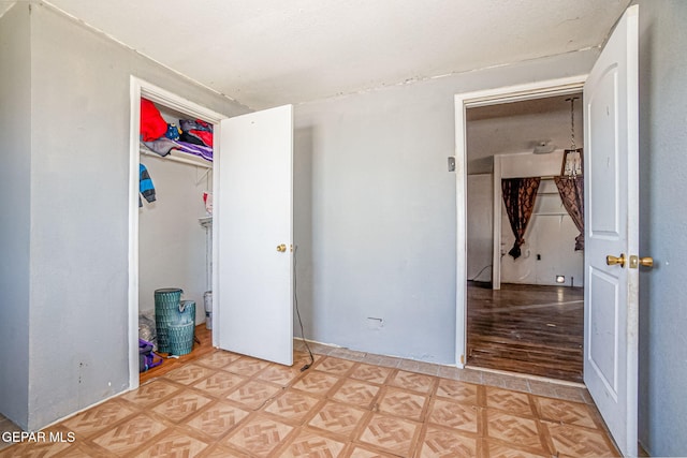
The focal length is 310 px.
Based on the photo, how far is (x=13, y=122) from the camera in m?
1.67

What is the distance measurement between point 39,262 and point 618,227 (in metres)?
2.91

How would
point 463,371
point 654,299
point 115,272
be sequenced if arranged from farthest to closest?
point 463,371, point 115,272, point 654,299

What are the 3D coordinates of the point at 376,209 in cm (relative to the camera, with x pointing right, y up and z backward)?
(28, 17, -262)

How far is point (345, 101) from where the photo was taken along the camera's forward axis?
8.97 feet

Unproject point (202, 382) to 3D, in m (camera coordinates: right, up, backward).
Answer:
(-0.99, -1.08, -2.14)

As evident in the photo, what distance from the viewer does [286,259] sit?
92.8 inches

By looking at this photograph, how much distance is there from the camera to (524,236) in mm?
5977

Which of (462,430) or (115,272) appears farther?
(115,272)

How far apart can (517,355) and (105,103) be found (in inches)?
140

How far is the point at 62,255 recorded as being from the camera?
67.0 inches

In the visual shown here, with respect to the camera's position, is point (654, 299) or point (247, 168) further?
point (247, 168)

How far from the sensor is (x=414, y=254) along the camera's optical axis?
8.14ft

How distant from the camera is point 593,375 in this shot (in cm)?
180

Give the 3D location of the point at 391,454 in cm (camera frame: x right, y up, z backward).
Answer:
(22, -106, -144)

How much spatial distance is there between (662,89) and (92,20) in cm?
288

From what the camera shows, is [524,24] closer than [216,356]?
Yes

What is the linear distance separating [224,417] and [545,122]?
4.42m

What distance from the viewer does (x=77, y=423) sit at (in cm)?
168

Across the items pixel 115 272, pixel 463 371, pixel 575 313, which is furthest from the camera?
pixel 575 313

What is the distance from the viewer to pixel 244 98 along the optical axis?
281 centimetres

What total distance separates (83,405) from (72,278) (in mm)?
760

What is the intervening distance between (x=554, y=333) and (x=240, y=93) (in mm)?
3910
